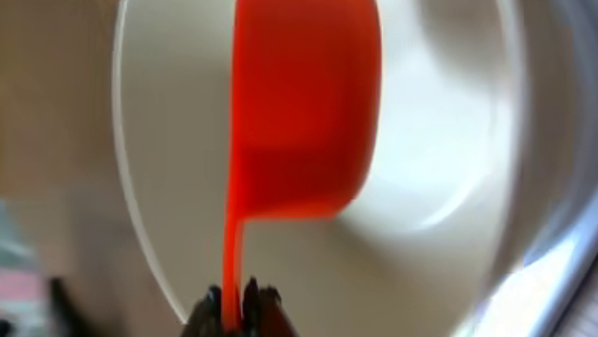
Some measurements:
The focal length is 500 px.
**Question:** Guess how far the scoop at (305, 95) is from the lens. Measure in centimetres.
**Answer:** 9.2

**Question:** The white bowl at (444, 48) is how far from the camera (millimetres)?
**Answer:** 165

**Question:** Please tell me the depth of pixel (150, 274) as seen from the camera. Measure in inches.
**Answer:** 17.2

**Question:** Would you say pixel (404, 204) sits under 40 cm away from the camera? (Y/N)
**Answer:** Y

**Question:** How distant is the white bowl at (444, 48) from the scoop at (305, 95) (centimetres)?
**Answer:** 8.8

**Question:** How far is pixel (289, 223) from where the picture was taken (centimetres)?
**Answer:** 21.2

